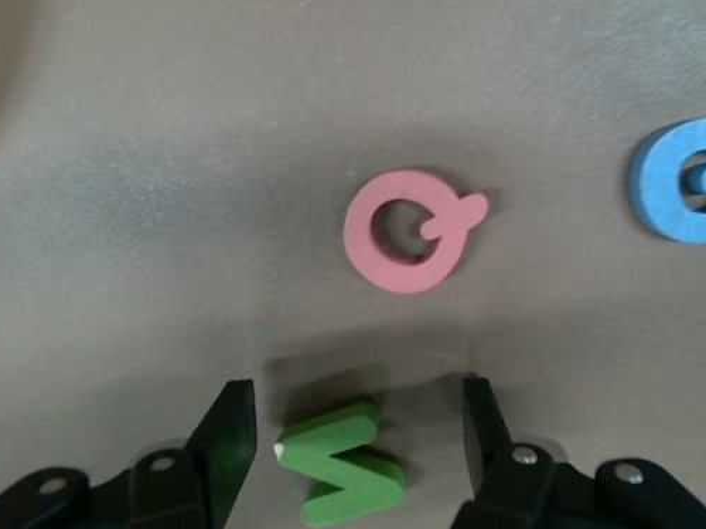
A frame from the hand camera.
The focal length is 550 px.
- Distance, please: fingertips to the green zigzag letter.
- 0.02 m.
